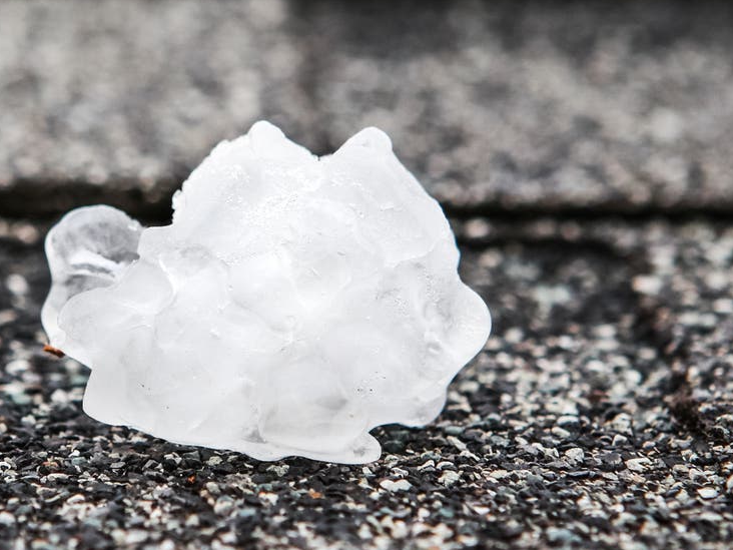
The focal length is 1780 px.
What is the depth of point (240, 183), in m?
0.204
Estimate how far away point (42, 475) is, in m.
0.208
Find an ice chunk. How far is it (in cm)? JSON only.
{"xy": [267, 303], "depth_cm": 19.8}
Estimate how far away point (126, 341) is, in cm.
20.3
